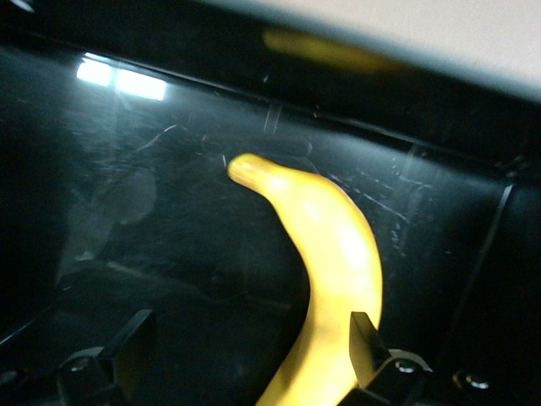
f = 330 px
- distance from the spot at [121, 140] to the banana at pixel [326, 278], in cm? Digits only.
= 13.2
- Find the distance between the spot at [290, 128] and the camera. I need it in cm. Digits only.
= 17.9
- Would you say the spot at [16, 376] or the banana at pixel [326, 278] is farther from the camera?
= banana at pixel [326, 278]
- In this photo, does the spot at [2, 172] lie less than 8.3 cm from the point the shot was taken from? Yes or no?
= No
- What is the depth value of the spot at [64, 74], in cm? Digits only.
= 17.2
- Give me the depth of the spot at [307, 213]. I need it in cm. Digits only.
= 16.1
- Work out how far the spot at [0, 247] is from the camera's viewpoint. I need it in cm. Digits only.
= 18.9
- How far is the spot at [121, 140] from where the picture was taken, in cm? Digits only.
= 17.9
